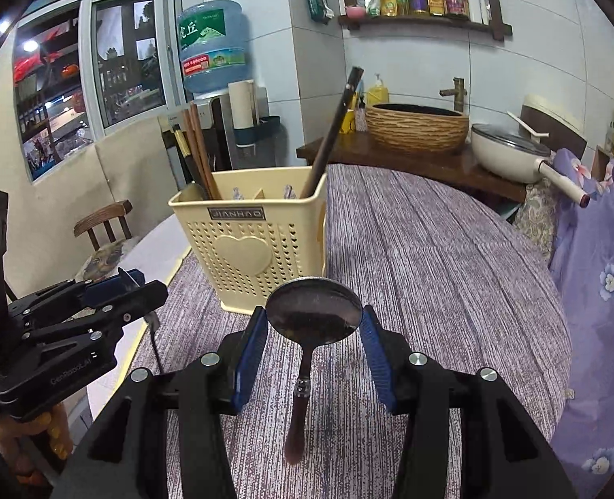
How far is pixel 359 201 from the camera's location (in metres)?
0.48

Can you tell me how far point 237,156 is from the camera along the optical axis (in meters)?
0.84

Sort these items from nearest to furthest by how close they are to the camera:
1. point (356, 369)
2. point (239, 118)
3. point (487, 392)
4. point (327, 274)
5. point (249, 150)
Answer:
point (487, 392)
point (356, 369)
point (327, 274)
point (239, 118)
point (249, 150)

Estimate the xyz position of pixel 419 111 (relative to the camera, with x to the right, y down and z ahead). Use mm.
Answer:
(453, -562, 826)

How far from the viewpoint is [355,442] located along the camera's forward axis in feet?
0.53

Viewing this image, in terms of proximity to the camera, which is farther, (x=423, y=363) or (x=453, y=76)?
(x=453, y=76)

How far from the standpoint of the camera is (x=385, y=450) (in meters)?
0.15

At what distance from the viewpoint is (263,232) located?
0.666ft

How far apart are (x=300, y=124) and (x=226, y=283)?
791mm

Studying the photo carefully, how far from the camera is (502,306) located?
0.797 feet

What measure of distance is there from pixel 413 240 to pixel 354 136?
726 mm

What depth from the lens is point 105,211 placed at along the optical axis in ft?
2.08

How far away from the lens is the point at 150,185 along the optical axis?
0.88 meters

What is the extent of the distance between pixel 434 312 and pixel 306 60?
3.089ft

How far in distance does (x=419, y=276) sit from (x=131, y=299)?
1.036 feet

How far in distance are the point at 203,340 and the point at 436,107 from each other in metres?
1.17

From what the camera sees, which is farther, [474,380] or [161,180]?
[161,180]

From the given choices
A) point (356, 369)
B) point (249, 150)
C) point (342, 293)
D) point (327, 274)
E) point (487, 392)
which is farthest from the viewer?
point (249, 150)

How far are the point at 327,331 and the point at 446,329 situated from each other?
19.5cm

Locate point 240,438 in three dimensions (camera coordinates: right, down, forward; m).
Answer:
(-0.061, 0.170, 0.172)

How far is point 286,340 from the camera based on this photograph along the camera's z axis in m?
0.26

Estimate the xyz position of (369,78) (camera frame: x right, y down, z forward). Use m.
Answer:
(0.286, -0.797, 0.938)
